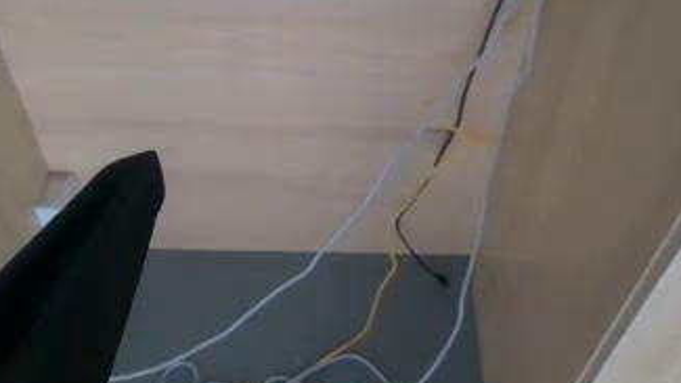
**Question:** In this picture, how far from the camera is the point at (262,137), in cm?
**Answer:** That's 116.1 cm.

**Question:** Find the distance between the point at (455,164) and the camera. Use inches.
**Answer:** I'd say 46.6 in.

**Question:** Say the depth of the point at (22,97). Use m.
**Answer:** I'd say 1.114 m.

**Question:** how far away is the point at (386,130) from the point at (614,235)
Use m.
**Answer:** Around 0.509 m, point to point.

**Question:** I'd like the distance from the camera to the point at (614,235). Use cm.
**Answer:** The camera is 69.0 cm from the point at (614,235).

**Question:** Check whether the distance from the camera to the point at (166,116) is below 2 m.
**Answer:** Yes.

